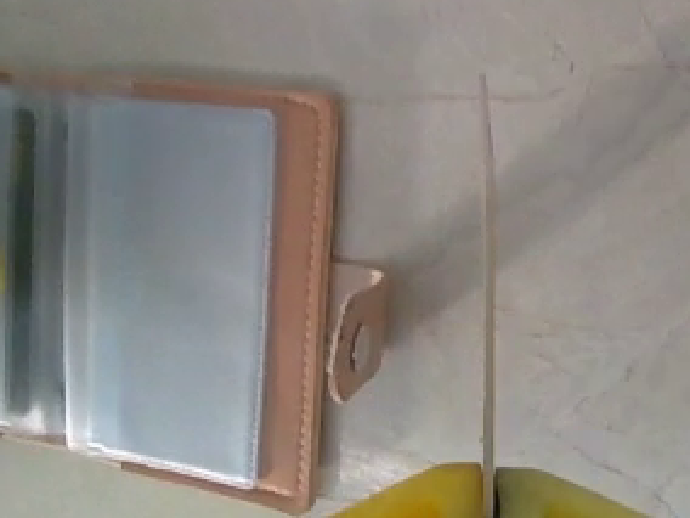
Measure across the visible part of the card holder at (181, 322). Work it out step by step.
Real size ≈ 10.4 cm
Edges: (102, 456), (130, 77)
Size in the image = √((130 - 102)² + (456 - 77)²) = 380 px
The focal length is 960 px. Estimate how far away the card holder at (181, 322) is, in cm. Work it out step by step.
Distance = focal length × real size / size in the image = 960 × 10.4 / 380 = 26.3 cm
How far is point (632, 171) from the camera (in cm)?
20.8
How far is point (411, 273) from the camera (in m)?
0.228
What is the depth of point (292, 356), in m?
0.238
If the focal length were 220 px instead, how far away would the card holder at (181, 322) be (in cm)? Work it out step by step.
Distance = focal length × real size / size in the image = 220 × 10.4 / 380 = 6.0 cm
